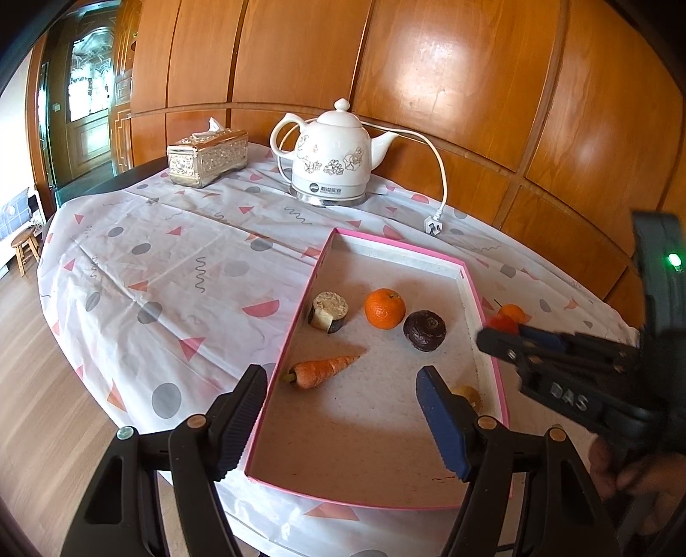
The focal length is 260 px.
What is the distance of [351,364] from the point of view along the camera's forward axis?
22.4 cm

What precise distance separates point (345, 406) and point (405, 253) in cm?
22.3

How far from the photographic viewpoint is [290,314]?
25.8cm

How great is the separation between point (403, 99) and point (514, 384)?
538 millimetres

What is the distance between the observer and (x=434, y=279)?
1.109 feet

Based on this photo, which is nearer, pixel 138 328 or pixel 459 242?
pixel 138 328

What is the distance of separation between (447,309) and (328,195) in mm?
286

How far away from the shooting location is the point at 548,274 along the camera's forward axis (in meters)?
0.430

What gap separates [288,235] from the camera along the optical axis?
1.186 ft

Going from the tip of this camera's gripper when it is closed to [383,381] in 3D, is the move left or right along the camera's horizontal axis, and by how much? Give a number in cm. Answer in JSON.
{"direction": "right", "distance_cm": 3.8}

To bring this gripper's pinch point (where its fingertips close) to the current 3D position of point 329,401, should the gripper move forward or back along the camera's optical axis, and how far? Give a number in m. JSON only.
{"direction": "forward", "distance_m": 0.065}

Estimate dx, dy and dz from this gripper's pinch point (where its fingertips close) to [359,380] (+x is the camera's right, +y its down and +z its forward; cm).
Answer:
(1.6, 3.4, 8.3)

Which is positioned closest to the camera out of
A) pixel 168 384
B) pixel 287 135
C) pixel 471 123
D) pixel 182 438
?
pixel 182 438

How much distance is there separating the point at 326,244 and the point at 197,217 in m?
0.236

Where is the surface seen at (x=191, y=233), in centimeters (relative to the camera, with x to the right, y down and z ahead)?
(-22.0, -9.7, 33.8)

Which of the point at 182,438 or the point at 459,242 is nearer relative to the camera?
the point at 182,438

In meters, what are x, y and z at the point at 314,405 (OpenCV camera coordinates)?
(-0.020, 0.082, 0.190)

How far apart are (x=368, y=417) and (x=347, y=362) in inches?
1.92

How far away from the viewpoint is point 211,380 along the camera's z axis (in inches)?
7.42

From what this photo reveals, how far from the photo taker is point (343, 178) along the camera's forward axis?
0.422 metres

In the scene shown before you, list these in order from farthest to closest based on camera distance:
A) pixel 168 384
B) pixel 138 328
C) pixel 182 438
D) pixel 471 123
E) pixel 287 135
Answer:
pixel 287 135 → pixel 471 123 → pixel 138 328 → pixel 168 384 → pixel 182 438

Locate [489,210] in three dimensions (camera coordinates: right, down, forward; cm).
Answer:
(32.0, -18.9, 47.8)

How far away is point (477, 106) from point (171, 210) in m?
0.608

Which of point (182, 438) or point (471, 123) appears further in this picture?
point (471, 123)

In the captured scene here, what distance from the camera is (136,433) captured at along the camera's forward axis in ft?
0.199

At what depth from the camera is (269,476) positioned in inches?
5.67

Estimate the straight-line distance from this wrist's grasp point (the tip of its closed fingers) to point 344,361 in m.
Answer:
0.083
